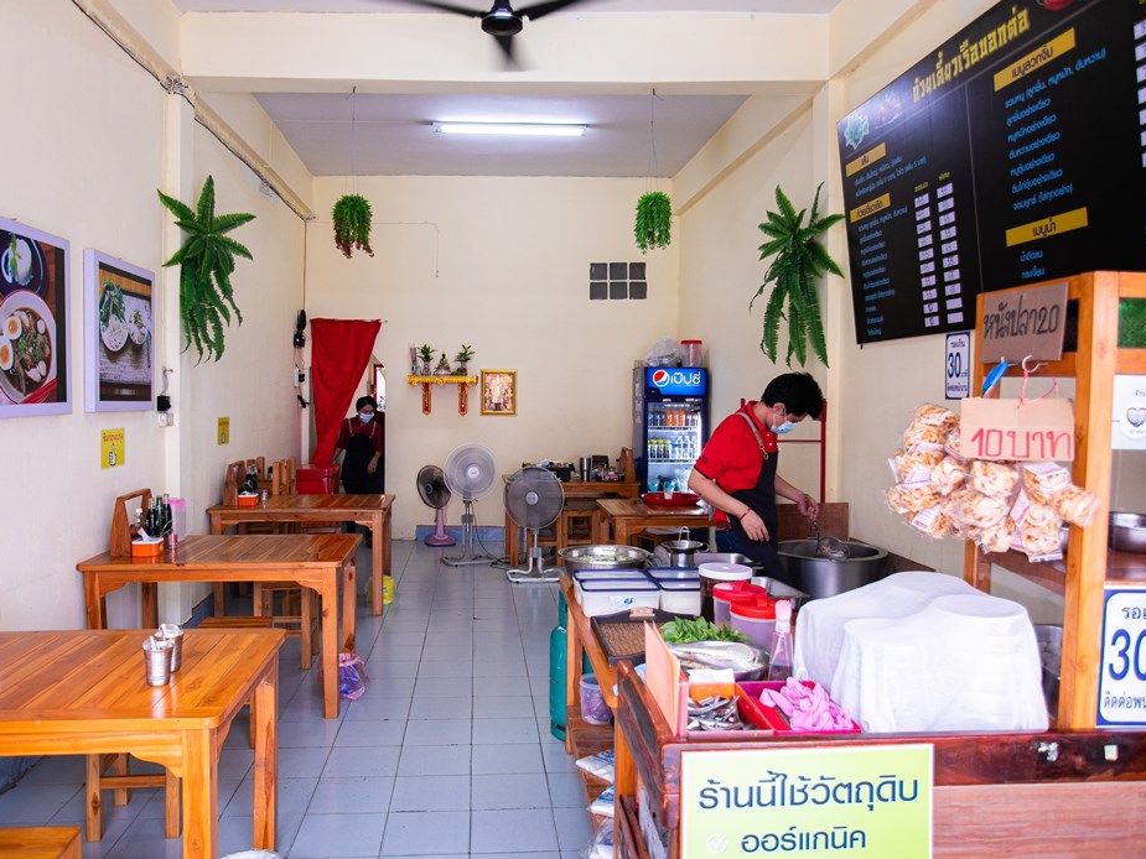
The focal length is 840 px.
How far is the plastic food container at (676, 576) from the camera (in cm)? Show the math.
Endpoints: (648, 576), (699, 578)
True span ≈ 20.4 cm
Span in pixels = sqrt((699 - 648)^2 + (578 - 576)^2) = 51 px
Distance = focal length * true span / span in pixels = 840 * 20.4 / 51 = 336.0 cm
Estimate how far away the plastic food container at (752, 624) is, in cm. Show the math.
Endpoints: (765, 596), (765, 651)
True span ≈ 17.3 cm
Span in pixels = 651 - 596 = 55 px
Distance = focal length * true span / span in pixels = 840 * 17.3 / 55 = 264.2 cm
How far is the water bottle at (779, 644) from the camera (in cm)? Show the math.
Endpoints: (785, 598), (779, 680)
True span ≈ 22.8 cm
Span in pixels = sqrt((785 - 779)^2 + (680 - 598)^2) = 82 px
Distance = focal length * true span / span in pixels = 840 * 22.8 / 82 = 233.6 cm
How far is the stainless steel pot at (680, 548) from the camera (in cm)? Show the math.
Endpoints: (654, 548), (707, 547)
True span ≈ 24.4 cm
Span in pixels = sqrt((707 - 654)^2 + (548 - 547)^2) = 53 px
Distance = focal length * true span / span in pixels = 840 * 24.4 / 53 = 386.7 cm
